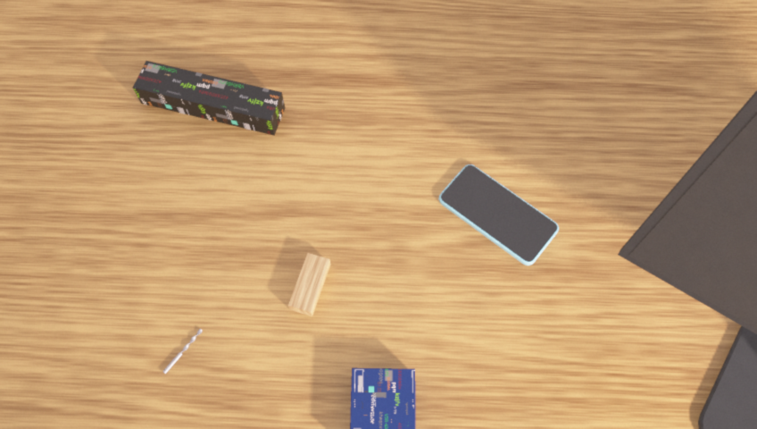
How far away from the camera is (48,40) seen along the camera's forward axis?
0.99 metres

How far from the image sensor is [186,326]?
32.16 inches

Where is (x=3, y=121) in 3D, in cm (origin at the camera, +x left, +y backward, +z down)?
(50.5, -93.5, -12.6)

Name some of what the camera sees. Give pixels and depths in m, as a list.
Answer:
- phone (499, 214): 0.870 m
- block (309, 284): 0.820 m

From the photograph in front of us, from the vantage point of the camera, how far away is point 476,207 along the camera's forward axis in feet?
2.87

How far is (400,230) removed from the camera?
869 millimetres

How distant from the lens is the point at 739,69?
97.3cm

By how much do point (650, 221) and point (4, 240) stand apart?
749mm

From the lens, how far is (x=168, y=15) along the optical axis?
1010mm

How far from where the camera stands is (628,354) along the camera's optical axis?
2.639 ft

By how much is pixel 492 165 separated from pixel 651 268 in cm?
26.9

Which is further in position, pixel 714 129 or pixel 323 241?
pixel 714 129

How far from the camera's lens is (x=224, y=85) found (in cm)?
91.3

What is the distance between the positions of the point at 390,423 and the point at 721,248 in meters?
0.37

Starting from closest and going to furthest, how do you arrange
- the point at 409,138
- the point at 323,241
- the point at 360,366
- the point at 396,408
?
the point at 396,408
the point at 360,366
the point at 323,241
the point at 409,138

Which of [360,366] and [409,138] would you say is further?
[409,138]

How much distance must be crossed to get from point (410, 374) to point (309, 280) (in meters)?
0.16

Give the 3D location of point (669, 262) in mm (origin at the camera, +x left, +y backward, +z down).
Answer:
(-281, -672, 46)
